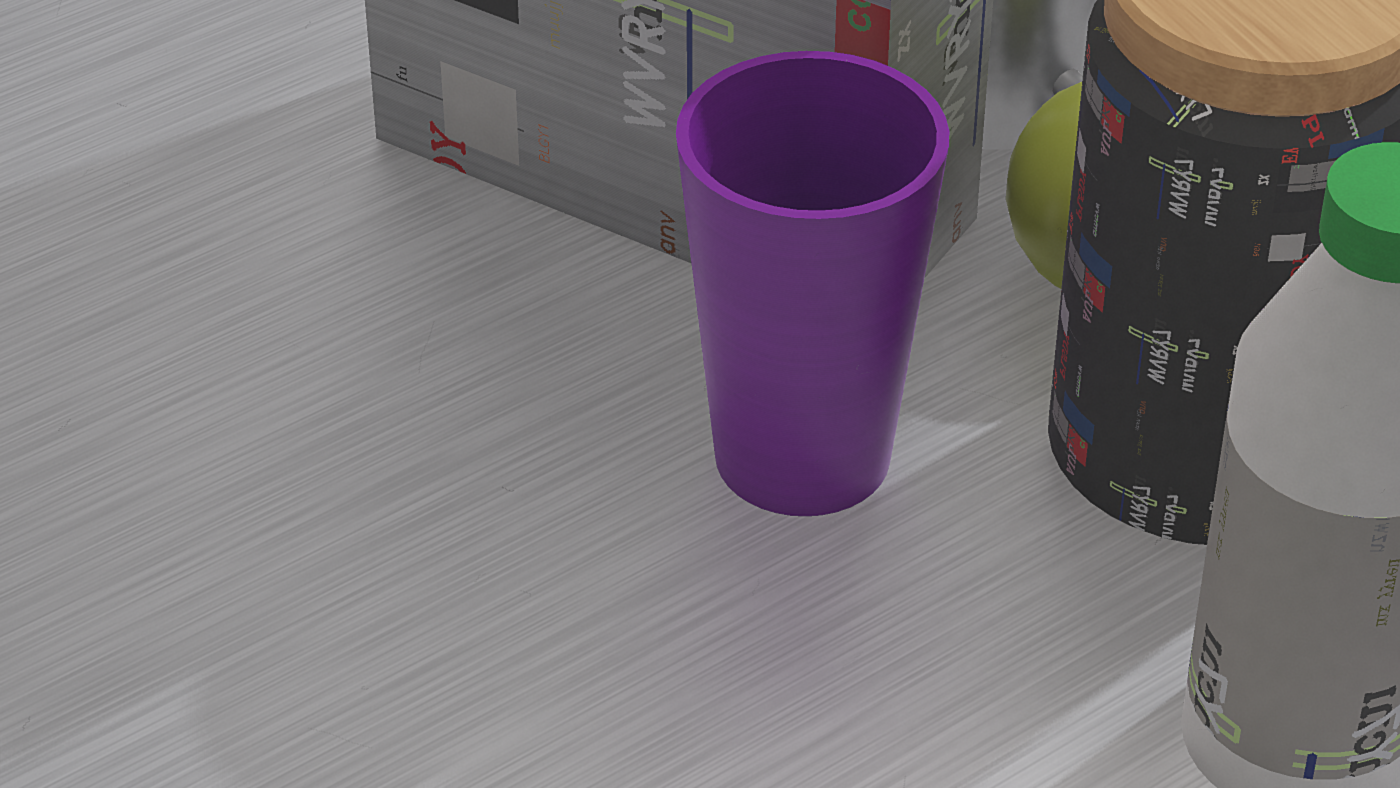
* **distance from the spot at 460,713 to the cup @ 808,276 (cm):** 13.4
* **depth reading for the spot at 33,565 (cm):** 81.5
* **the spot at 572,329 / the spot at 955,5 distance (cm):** 13.7
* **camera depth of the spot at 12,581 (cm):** 81.1
